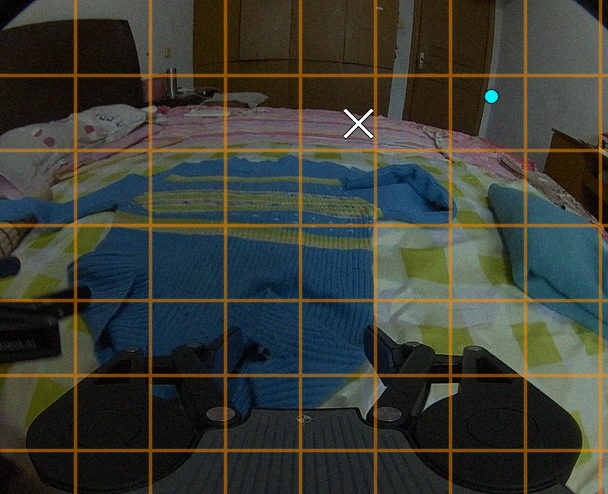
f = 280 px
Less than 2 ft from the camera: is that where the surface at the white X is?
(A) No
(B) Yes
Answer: (A) No
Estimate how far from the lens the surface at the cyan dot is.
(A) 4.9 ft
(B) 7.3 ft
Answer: (B) 7.3 ft
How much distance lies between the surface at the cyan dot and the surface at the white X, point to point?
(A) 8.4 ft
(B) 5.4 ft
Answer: (A) 8.4 ft
